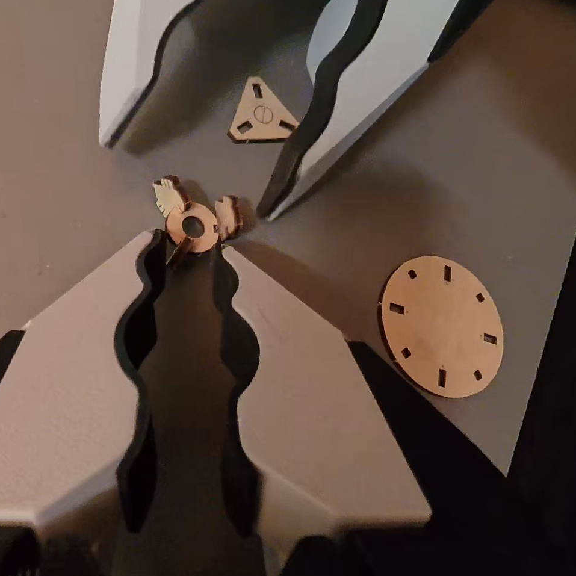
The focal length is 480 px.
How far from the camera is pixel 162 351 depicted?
145mm

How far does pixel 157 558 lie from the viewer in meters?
0.13

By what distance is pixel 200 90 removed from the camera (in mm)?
177

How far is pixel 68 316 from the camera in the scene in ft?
0.31

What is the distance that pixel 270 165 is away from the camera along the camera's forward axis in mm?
182

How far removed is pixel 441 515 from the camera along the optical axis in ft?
0.23

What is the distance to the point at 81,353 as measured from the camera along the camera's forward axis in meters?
0.09

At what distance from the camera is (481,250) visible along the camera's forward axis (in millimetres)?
216

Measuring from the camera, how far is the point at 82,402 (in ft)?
0.25

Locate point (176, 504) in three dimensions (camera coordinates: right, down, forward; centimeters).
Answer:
(-3.3, 6.2, 13.5)
